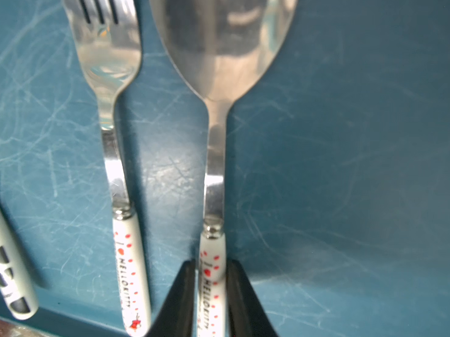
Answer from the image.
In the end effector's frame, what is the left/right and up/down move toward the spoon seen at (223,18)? The offset is 3 millimetres right and 94 millimetres up.
